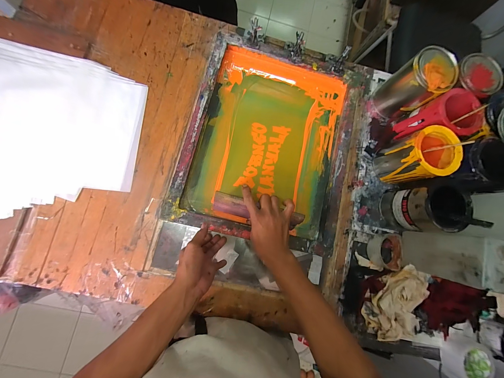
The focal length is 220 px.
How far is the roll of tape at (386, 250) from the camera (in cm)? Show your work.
Endpoints: (390, 233), (390, 270)
Physical size: about 9.4 cm
Apparent size = 270 - 233 = 37 px
Depth = focal length * physical size / apparent size = 220 * 9.4 / 37 = 55.9 cm
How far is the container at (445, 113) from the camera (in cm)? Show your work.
Endpoints: (393, 126), (483, 122)
Physical size: about 23.5 cm
Apparent size = sqrt((483 - 393)^2 + (126 - 122)^2) = 90 px
Depth = focal length * physical size / apparent size = 220 * 23.5 / 90 = 57.4 cm
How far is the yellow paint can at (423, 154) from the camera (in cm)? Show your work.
Endpoints: (373, 162), (463, 149)
Physical size: about 23.0 cm
Apparent size = sqrt((463 - 373)^2 + (162 - 149)^2) = 91 px
Depth = focal length * physical size / apparent size = 220 * 23.0 / 91 = 55.6 cm
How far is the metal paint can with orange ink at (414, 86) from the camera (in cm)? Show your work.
Endpoints: (378, 117), (453, 53)
Physical size: about 25.4 cm
Apparent size = sqrt((453 - 378)^2 + (117 - 53)^2) = 99 px
Depth = focal length * physical size / apparent size = 220 * 25.4 / 99 = 56.4 cm
